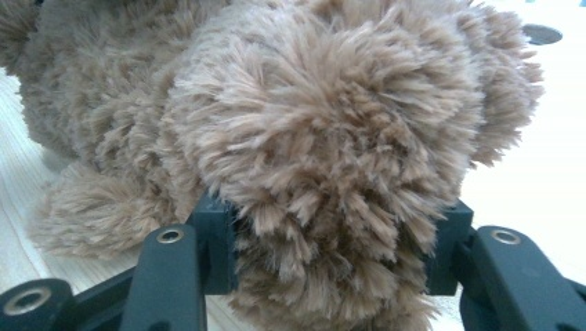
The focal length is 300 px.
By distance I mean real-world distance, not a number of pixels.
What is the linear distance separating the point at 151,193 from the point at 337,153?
0.098 metres

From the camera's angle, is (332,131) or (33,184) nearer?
(332,131)

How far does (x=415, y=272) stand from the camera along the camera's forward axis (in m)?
0.074

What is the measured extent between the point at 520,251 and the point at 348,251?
0.035 m

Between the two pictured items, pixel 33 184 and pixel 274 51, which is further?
pixel 33 184

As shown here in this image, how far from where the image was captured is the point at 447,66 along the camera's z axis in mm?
66

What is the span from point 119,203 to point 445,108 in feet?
0.448

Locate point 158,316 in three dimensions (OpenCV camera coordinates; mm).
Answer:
(-21, 24, 47)

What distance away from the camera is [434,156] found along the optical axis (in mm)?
69

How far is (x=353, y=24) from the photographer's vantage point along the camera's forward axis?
0.071 metres

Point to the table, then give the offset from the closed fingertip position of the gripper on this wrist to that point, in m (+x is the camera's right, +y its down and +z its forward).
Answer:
(525, 171), offset (0.123, -0.003, 0.056)

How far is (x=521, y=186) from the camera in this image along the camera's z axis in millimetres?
162

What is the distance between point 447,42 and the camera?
0.068 metres

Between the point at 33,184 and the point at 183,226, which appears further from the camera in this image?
the point at 33,184

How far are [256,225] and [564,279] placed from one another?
0.198ft

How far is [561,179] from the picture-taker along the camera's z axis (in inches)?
6.34

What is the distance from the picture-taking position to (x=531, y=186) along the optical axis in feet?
0.528

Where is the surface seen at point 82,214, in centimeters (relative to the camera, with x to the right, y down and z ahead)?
(-9.9, 2.3, 14.0)

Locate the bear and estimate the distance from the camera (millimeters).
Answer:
(325,159), 69 millimeters
